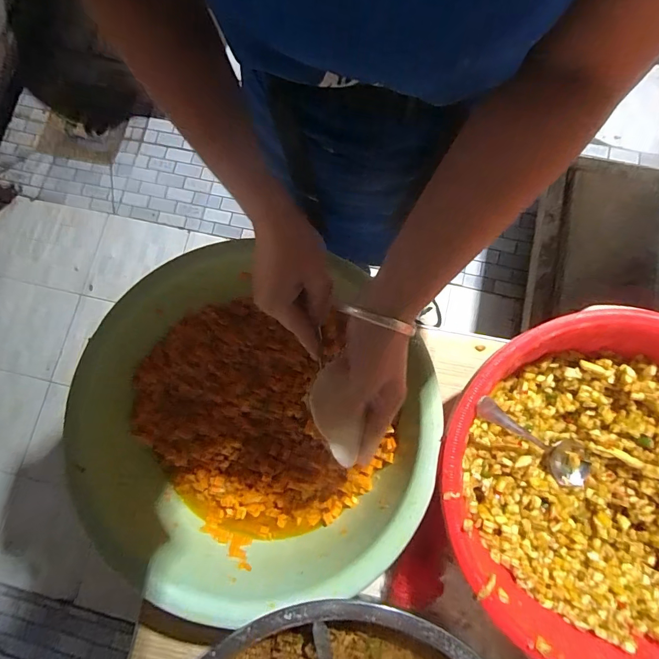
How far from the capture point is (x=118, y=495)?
0.41m

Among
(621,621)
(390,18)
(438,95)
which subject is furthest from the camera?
(621,621)

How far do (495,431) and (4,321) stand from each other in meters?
1.53

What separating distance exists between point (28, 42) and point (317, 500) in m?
1.74

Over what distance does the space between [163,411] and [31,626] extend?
46.82 inches

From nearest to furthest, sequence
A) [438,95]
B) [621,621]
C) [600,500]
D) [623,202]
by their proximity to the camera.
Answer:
[438,95]
[621,621]
[600,500]
[623,202]

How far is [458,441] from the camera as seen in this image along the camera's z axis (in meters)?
0.37

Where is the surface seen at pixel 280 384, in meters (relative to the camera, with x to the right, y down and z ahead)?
(-0.059, 0.067, 0.481)

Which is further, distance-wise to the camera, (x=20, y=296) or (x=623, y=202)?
(x=20, y=296)

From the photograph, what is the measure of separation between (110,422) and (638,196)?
56.00 inches

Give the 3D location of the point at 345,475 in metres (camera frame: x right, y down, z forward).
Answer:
(0.018, 0.166, 0.450)

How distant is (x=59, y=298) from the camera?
1.32 metres

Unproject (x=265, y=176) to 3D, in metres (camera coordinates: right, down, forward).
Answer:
(-0.052, -0.124, 0.321)

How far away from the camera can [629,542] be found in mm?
422

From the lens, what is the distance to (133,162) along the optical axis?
4.514 feet

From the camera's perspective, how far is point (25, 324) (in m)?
1.29

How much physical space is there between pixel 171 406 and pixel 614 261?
4.134 feet

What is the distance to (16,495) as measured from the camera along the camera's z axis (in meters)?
1.19

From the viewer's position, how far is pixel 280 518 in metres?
0.45

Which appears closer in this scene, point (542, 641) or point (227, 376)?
point (542, 641)

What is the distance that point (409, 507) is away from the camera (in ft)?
1.23

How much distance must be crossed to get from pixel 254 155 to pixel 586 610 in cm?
52.3

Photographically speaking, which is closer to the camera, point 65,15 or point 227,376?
point 227,376
